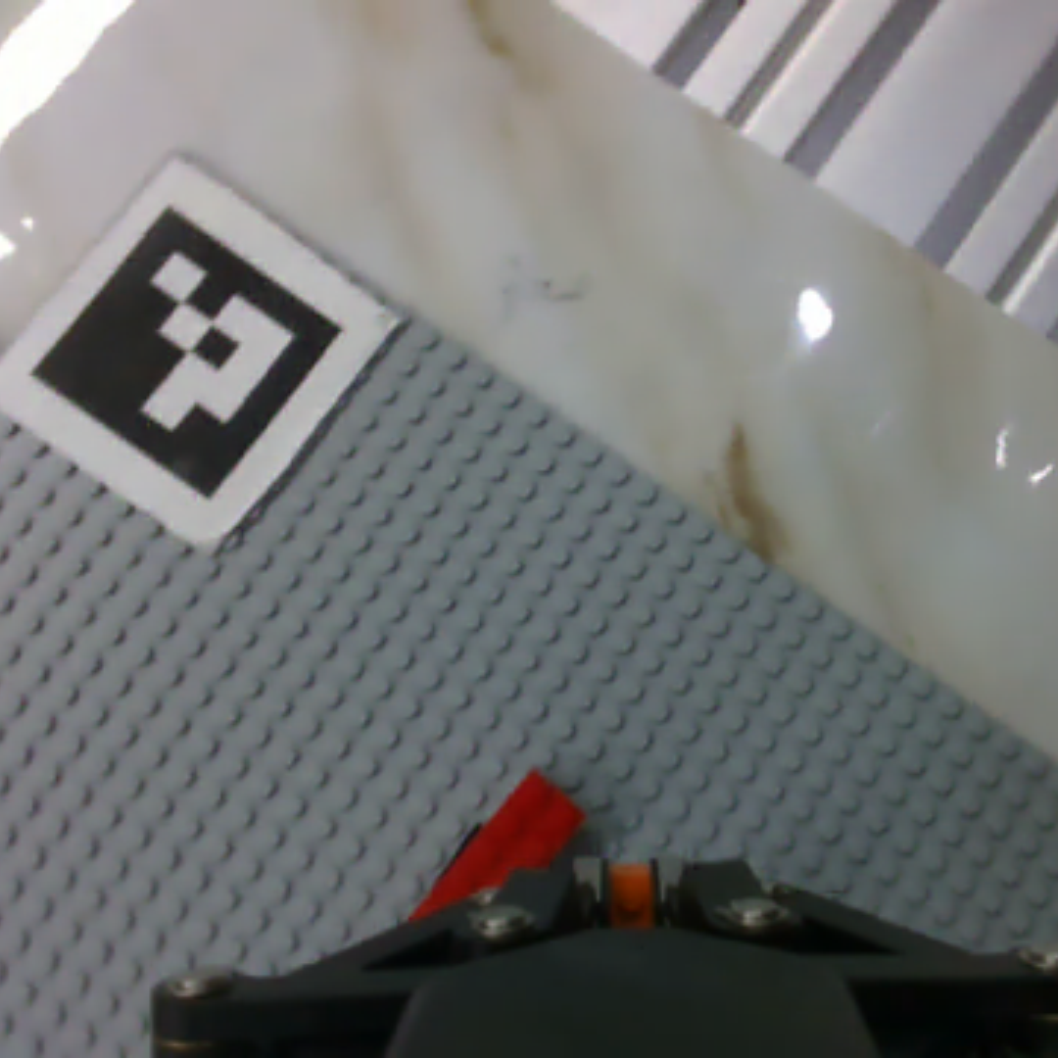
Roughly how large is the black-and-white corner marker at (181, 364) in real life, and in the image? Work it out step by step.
Actual span ≈ 7.1 cm
Opposite edges: (97, 474), (284, 232)
Apparent span = sqrt((284 - 97)^2 + (474 - 232)^2) = 306 px
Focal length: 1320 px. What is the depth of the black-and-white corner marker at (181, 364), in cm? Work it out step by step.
Distance = focal length * actual span / apparent span = 1320 * 7.1 / 306 = 30.6 cm
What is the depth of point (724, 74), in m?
0.336
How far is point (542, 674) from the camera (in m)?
0.308
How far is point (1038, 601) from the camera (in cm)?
32.3
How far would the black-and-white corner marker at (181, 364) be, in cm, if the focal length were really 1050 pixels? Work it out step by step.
Distance = focal length * actual span / apparent span = 1050 * 7.1 / 306 = 24.4 cm
